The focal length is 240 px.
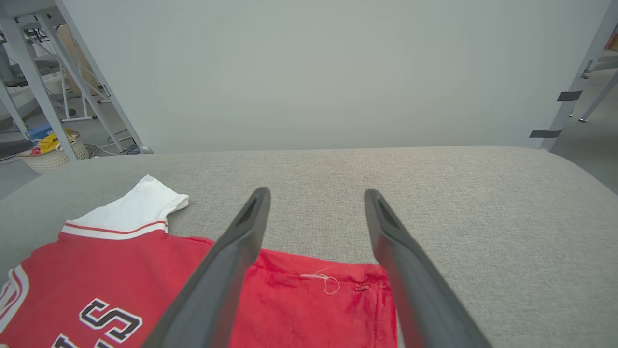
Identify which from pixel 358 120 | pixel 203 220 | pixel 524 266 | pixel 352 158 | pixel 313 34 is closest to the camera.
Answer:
pixel 524 266

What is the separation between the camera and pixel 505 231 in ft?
0.82

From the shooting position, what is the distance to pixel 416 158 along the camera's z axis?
38.7 centimetres

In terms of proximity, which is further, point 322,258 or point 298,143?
point 298,143

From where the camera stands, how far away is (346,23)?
0.48 metres

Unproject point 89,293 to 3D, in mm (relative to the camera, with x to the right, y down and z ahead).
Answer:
(-222, 123, 230)

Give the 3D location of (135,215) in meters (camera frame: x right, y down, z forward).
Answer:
(-0.239, 0.060, 0.324)

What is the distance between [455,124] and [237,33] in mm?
551

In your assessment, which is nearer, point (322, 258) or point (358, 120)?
point (322, 258)

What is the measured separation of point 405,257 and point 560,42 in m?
0.64

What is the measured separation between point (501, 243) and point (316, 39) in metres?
0.48

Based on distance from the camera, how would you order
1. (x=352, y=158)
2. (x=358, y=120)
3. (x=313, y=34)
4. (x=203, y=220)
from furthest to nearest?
(x=358, y=120)
(x=313, y=34)
(x=352, y=158)
(x=203, y=220)

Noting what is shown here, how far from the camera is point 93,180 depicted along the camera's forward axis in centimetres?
43.0

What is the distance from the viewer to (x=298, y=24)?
0.50 meters

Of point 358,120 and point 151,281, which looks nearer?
point 151,281

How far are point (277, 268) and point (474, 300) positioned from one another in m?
0.18

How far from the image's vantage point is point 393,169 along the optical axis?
365 mm

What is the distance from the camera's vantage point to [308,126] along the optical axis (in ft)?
2.11

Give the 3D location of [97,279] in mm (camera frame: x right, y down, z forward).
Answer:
(-223, 114, 242)

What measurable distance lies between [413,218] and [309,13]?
446 mm

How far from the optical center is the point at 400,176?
34.6 centimetres

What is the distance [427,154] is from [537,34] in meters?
0.34

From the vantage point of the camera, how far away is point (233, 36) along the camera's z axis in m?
0.54
